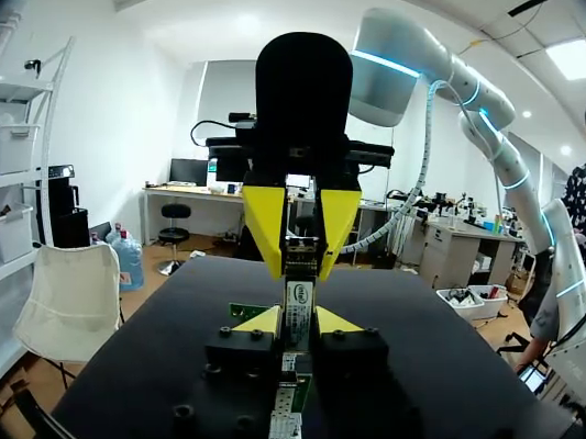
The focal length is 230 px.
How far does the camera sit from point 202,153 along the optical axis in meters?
2.903

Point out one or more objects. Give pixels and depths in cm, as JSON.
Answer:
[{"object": "module", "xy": [301, 288], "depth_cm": 10.0}]

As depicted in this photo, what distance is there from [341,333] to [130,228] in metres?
2.808

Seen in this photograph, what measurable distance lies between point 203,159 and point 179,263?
4.948ft

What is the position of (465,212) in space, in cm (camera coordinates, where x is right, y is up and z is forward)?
(223.6, 9.8, 239.6)

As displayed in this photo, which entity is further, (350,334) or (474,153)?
(474,153)

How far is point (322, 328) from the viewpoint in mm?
91

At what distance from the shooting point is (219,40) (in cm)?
202.2

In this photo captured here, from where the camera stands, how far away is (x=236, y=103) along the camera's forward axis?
2.750m

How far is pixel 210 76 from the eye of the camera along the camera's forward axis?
267.0 centimetres

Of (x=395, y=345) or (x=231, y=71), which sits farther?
(x=231, y=71)

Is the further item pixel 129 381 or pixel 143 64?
pixel 143 64

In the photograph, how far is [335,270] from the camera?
0.645m

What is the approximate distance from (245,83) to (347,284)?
3.015 metres

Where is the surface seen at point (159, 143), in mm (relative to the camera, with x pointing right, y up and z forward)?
(-1720, 988, 2520)

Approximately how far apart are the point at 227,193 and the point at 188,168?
34.93 inches

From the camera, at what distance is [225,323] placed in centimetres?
36.7

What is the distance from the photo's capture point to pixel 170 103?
2537mm
